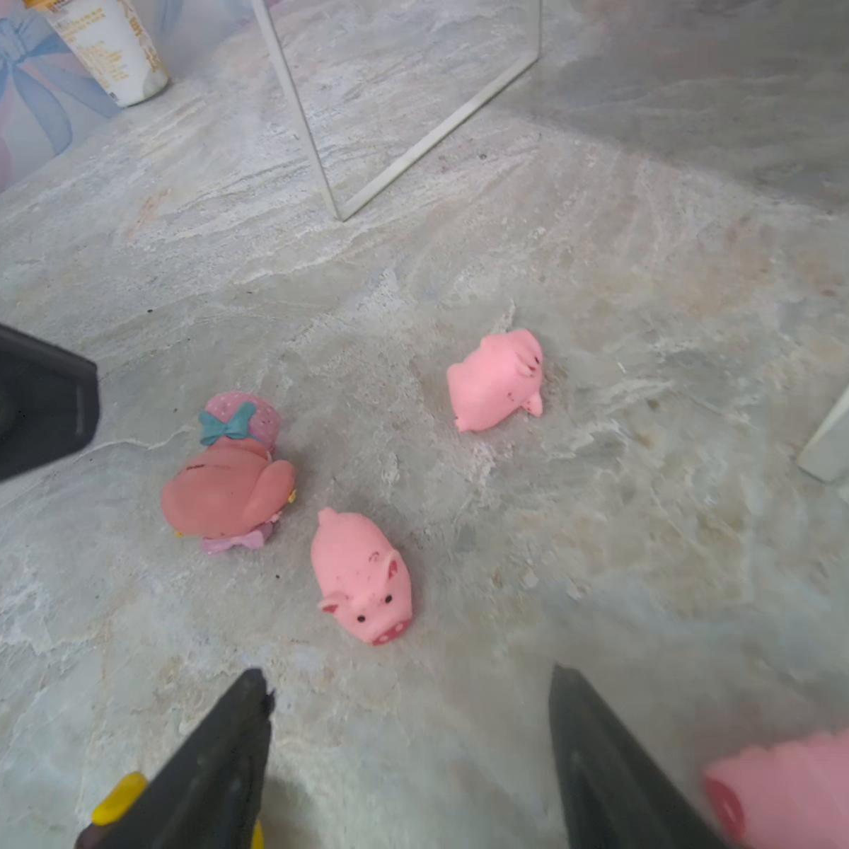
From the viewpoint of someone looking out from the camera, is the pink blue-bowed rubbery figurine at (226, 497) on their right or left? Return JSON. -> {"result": "left"}
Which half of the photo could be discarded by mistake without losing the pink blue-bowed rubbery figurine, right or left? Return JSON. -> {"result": "right"}
